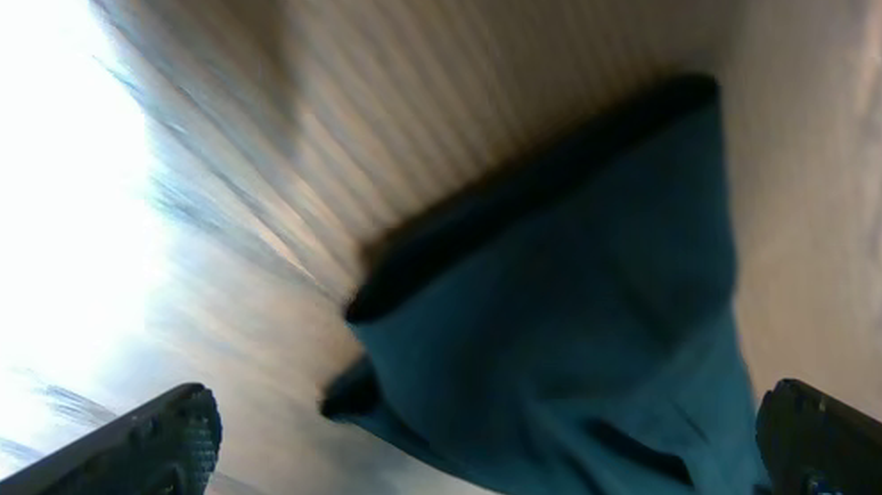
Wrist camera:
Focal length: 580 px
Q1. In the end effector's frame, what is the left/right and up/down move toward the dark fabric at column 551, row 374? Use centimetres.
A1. In gripper coordinates, pointing the fingers straight at the dark fabric at column 551, row 374 calls for a shift of 2.1 cm to the right and 6.4 cm down.

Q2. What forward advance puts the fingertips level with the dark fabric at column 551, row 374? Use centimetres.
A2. The dark fabric at column 551, row 374 lies ahead of the gripper tips, along the gripper axis, by 7.9 cm.

